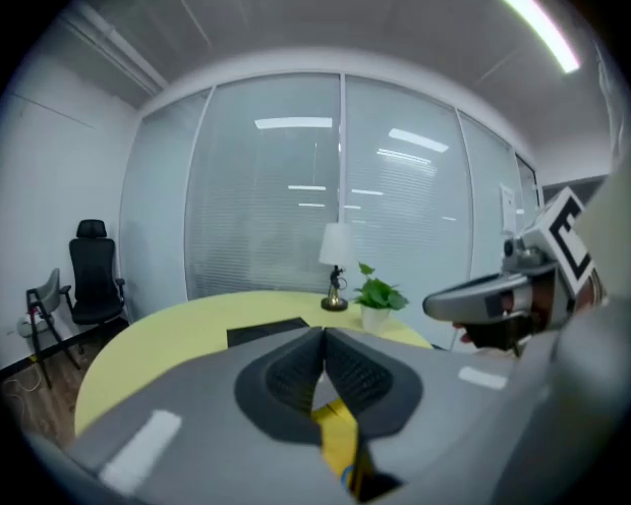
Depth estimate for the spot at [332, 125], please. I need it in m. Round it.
Roughly 0.85m from the viewpoint.
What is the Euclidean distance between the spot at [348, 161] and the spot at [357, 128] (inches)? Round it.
It comes to 11in.
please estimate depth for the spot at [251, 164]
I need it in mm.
Around 873mm.
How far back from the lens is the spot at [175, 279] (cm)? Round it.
It's about 93cm away.
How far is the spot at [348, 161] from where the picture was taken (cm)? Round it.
Close to 87cm.
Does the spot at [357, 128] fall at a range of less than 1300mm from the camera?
Yep.
